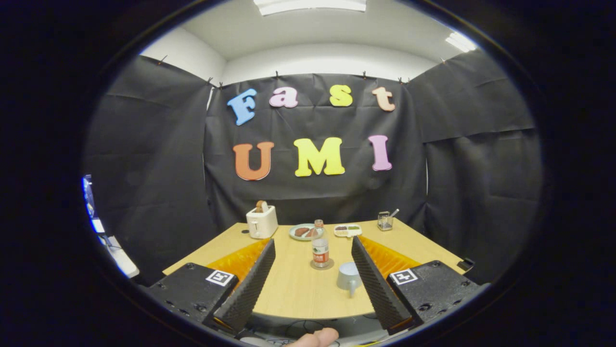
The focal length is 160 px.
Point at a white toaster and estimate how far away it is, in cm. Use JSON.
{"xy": [262, 221], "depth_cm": 77.4}
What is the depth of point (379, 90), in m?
1.142
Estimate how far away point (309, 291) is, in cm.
36.3
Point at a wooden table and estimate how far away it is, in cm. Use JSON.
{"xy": [293, 289], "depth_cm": 37.4}
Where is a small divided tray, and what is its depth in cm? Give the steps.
Location: (347, 230)
Edge pixels: (333, 230), (362, 230)
Apparent size = 362 - 333 = 29 px
Actual size ≈ 16.1 cm
Depth = focal length * actual size / apparent size = 160 * 16.1 / 29 = 88.8 cm
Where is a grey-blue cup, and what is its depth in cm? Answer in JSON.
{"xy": [348, 276], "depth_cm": 34.7}
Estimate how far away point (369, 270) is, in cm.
8.9
